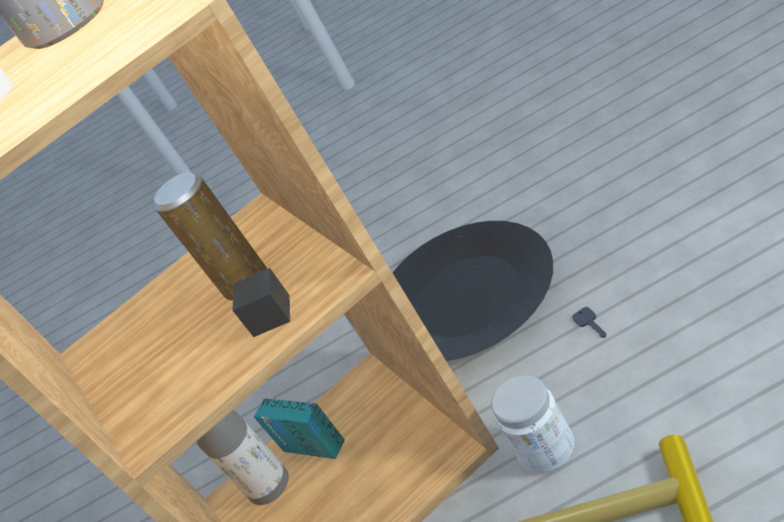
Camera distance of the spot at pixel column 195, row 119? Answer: 2.077 m
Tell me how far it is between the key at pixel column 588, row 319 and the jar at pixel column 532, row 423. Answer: 0.227 m
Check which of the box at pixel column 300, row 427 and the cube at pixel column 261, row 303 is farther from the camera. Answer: The box
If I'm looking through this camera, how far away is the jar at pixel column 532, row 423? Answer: 0.951 m
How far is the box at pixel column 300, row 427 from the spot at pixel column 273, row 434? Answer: 0.061 m
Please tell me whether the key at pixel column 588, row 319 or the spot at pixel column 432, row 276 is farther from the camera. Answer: The spot at pixel column 432, row 276
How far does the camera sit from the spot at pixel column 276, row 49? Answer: 2.165 m
